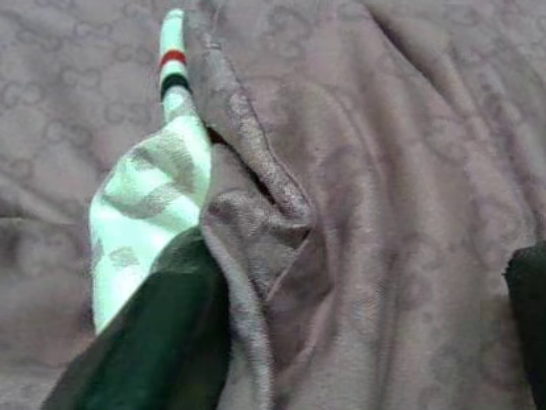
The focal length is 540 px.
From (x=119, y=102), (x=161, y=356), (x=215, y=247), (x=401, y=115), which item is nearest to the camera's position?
(x=161, y=356)

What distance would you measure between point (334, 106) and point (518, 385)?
65 millimetres

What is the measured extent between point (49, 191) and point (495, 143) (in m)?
0.123

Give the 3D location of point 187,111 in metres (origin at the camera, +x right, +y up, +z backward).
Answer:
(-0.018, 0.020, -0.121)

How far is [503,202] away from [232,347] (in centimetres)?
6.9

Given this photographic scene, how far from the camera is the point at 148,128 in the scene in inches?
7.45

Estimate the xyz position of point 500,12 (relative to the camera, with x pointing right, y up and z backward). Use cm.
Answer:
(10.5, 8.9, -24.4)

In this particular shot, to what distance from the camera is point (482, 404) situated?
3.54 inches

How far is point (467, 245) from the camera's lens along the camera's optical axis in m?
0.104

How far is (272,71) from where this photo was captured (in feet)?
0.405

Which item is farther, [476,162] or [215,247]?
[476,162]

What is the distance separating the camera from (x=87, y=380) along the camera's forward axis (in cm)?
6.2

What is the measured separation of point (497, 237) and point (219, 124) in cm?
6.2

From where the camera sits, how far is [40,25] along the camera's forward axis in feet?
0.729

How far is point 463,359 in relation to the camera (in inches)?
3.58

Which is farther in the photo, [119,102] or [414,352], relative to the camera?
[119,102]

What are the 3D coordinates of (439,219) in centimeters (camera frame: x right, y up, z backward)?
(3.3, -0.3, -10.4)

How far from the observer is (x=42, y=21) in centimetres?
22.4

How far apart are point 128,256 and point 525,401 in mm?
77

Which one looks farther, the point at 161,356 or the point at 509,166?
the point at 509,166

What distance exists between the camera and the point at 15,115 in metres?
0.186

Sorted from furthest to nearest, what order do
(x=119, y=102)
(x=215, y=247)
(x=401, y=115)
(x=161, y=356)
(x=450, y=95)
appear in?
(x=119, y=102) → (x=450, y=95) → (x=401, y=115) → (x=215, y=247) → (x=161, y=356)

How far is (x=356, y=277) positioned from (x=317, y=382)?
0.019 meters
